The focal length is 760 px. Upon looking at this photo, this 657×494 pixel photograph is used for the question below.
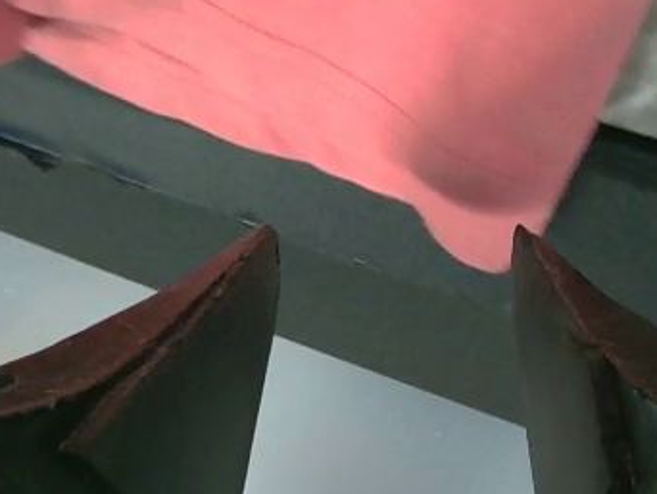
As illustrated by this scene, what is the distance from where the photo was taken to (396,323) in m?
0.23

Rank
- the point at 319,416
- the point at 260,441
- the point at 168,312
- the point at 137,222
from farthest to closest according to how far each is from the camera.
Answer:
the point at 260,441
the point at 319,416
the point at 137,222
the point at 168,312

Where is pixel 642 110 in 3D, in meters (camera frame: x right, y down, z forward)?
(0.064, -0.028, 0.146)

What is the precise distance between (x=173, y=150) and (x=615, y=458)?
0.17m

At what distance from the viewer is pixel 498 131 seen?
0.502 ft

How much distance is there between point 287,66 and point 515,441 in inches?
5.96

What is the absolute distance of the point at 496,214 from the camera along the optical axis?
16.5 cm

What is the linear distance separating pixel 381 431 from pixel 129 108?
0.15m

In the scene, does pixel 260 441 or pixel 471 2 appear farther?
pixel 260 441

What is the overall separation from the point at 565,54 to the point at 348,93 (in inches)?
2.10

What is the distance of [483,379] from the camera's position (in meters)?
0.23

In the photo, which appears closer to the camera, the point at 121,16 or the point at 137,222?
the point at 121,16

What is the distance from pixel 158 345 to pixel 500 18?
0.09 metres

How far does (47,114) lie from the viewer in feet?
0.77

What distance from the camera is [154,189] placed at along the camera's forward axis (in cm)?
23.6

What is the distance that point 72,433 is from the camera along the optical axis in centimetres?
6.9

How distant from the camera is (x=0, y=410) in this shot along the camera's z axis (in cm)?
6.8

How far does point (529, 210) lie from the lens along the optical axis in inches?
6.35

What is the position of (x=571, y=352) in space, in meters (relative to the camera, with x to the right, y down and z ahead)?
(0.029, 0.012, 0.088)

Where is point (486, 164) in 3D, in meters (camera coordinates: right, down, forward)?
(0.034, -0.018, 0.159)

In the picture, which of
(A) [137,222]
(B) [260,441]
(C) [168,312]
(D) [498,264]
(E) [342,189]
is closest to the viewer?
(C) [168,312]

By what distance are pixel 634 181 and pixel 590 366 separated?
89 mm
